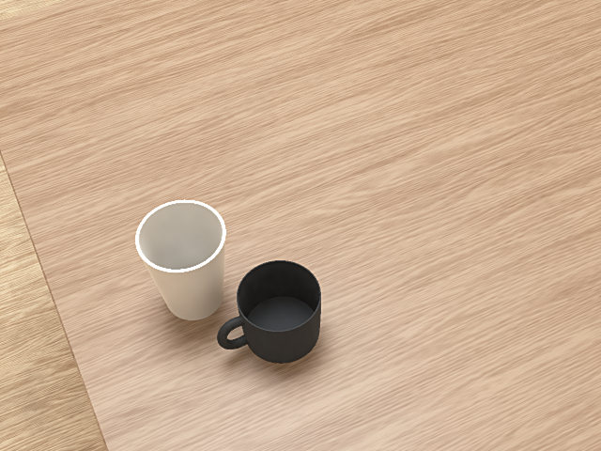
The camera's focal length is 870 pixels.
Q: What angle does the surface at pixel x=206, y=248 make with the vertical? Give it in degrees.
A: 7°.
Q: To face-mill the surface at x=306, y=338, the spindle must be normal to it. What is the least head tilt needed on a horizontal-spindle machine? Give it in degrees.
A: 2°.
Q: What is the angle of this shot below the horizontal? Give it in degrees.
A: 53°.
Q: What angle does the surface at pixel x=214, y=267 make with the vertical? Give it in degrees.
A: 7°.
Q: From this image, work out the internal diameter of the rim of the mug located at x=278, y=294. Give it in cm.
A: 7.9 cm.
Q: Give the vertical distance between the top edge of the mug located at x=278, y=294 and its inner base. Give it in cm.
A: 6.1 cm.
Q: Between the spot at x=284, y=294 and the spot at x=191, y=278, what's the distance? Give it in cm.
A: 12.3 cm.
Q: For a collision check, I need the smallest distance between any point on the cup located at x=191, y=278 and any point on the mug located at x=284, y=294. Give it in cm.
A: 2.3 cm.
